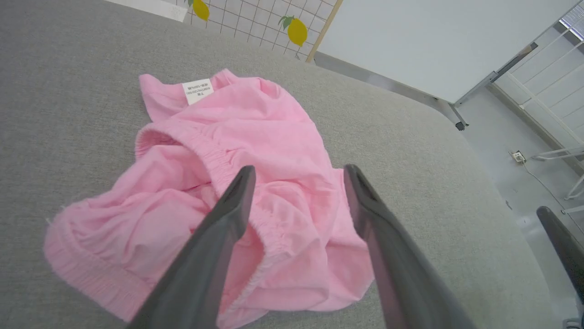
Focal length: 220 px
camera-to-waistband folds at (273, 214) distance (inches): 5.5
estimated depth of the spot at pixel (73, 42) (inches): 8.4
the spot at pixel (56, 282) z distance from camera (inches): 5.0
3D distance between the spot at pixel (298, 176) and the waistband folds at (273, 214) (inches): 1.7
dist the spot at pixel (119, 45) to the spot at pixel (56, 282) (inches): 9.0
